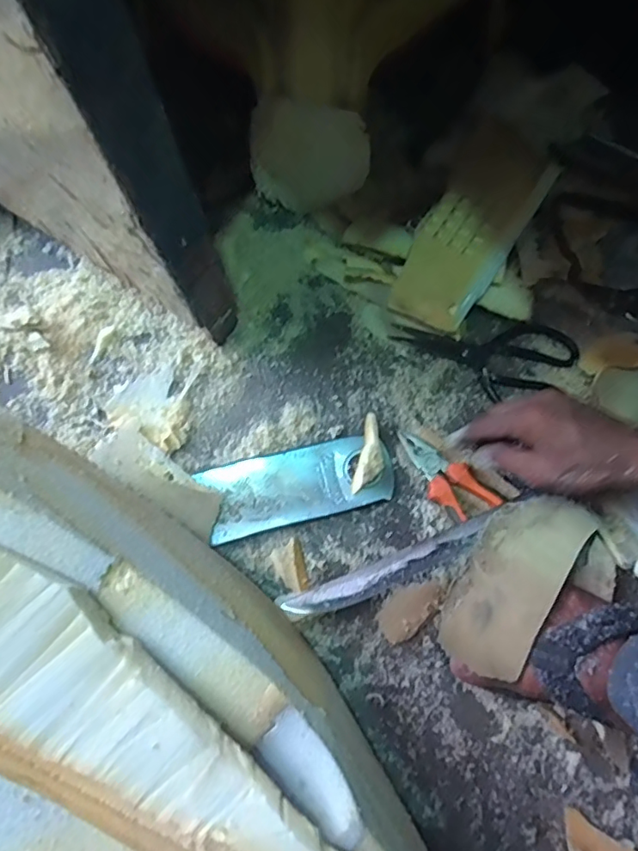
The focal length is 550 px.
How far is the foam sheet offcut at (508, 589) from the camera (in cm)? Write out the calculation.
Opposite edges: (558, 497), (468, 668)
Real span: about 17.8 cm
Apparent span = sqrt((558 - 468)^2 + (668 - 497)^2) = 193 px
Depth = focal length * real span / apparent span = 550 * 17.8 / 193 = 50.7 cm
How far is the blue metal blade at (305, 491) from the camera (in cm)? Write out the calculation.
Opposite edges: (213, 526), (395, 477)
Real span: about 19.1 cm
Apparent span = sqrt((395 - 213)^2 + (526 - 477)^2) = 188 px
Depth = focal length * real span / apparent span = 550 * 19.1 / 188 = 55.9 cm
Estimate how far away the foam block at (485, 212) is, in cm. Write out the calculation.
Opposite edges: (522, 137), (412, 319)
Real span: about 23.2 cm
Apparent span = sqrt((522 - 412)^2 + (319 - 137)^2) = 213 px
Depth = focal length * real span / apparent span = 550 * 23.2 / 213 = 59.9 cm
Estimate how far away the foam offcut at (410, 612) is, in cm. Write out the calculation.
Opposite edges: (437, 579), (384, 637)
Real span: about 7.6 cm
Apparent span = sqrt((437 - 384)^2 + (637 - 579)^2) = 79 px
Depth = focal length * real span / apparent span = 550 * 7.6 / 79 = 52.9 cm
